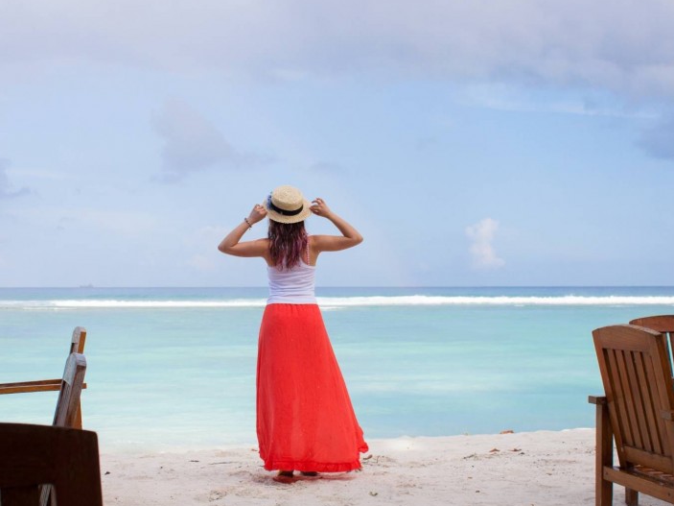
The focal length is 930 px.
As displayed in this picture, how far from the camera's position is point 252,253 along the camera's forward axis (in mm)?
5160

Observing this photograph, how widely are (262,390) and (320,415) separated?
0.36 meters

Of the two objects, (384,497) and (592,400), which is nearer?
(592,400)

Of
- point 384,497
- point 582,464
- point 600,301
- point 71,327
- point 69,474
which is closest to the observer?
point 69,474

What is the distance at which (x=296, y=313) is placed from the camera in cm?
511

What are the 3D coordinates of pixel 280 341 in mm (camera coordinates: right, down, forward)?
(-309, 482, 5086)

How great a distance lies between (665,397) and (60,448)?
238 cm

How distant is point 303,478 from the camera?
515cm

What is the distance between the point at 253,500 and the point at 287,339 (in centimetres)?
90

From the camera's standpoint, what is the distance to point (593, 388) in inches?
433

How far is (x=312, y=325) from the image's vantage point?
5.12 metres

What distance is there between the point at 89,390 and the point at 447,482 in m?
6.14

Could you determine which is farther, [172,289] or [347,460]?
[172,289]

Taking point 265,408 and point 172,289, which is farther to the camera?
point 172,289

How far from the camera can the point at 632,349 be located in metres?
3.23

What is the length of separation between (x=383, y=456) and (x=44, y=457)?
5.03m

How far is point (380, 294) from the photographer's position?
4444 centimetres

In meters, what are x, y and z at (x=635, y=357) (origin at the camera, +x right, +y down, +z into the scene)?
(1.02, 0.36, 3.24)

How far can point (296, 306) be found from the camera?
5134 mm

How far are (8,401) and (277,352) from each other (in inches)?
204

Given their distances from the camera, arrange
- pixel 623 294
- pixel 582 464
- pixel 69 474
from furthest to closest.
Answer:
1. pixel 623 294
2. pixel 582 464
3. pixel 69 474

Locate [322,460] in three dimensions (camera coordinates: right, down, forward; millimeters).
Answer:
(-79, 1134, 5105)

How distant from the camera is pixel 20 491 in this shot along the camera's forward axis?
1154 mm
